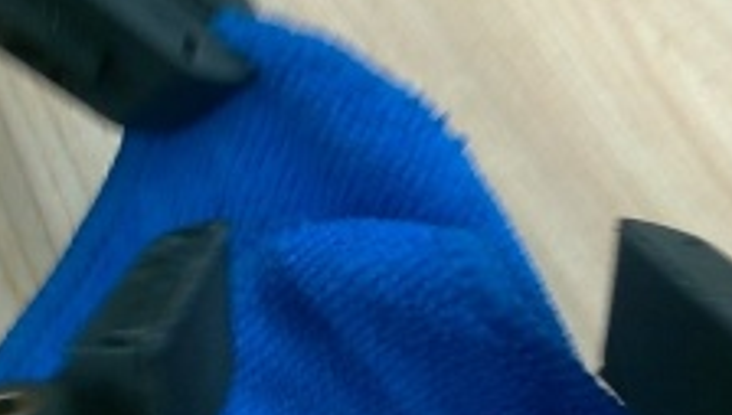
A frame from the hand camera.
| farther object (pixel x=573, y=76 | pixel x=259, y=364) | pixel x=573, y=76 |
| pixel x=344, y=89 depth (from camera) (metres) | 0.107 |
| pixel x=544, y=397 observed depth (metres) | 0.094 |
| greater camera distance (pixel x=269, y=11, pixel x=478, y=214) | pixel x=269, y=11 |
| pixel x=446, y=63 camera depth (metres) | 0.188 |
